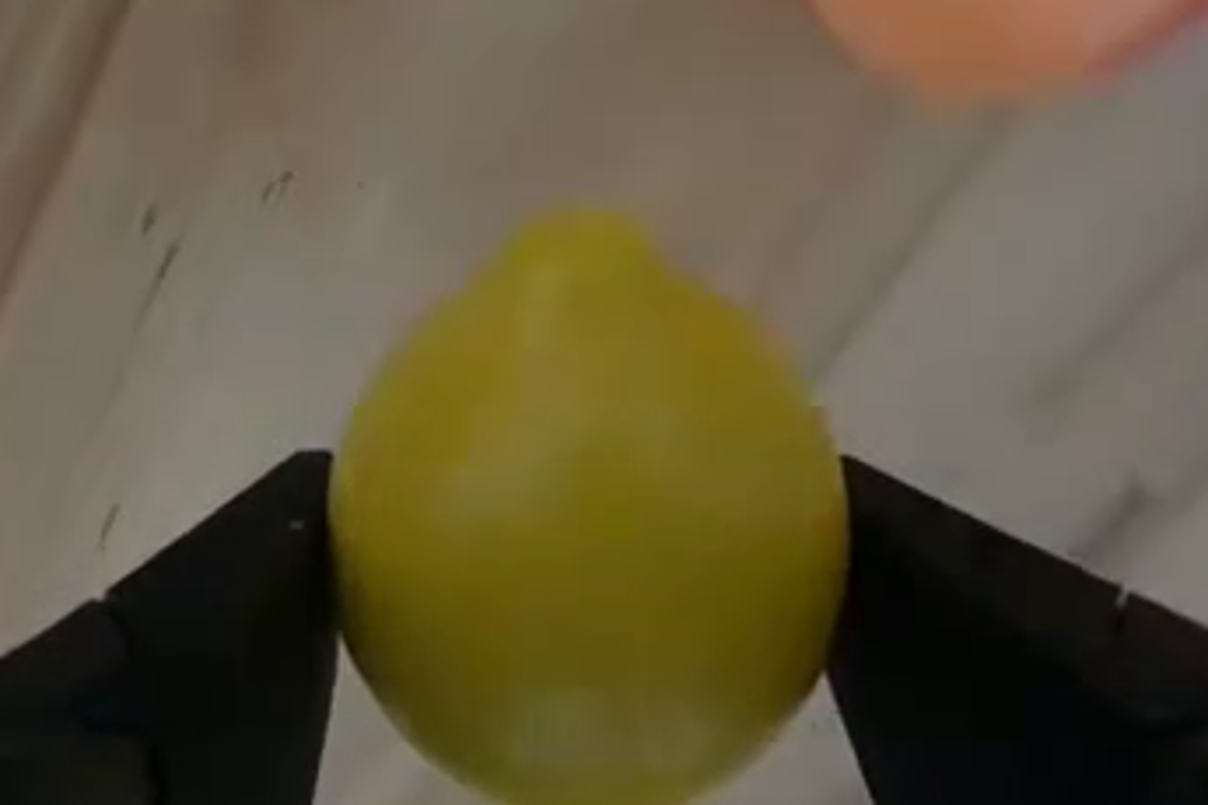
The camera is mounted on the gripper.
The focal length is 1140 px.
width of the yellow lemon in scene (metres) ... 0.042
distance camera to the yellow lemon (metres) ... 0.082
